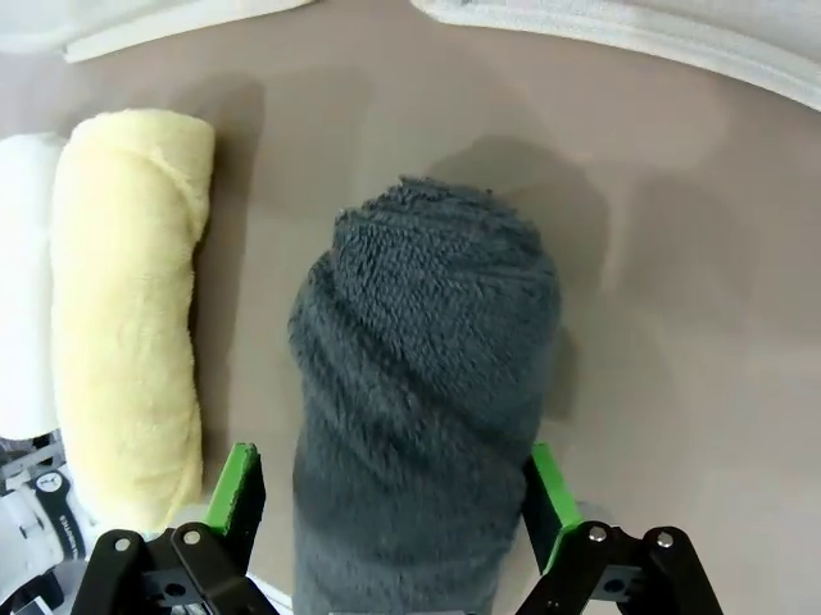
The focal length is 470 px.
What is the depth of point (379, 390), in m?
0.10
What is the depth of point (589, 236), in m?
0.14
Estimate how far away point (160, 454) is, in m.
0.20
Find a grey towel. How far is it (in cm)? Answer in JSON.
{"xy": [425, 373], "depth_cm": 10.4}
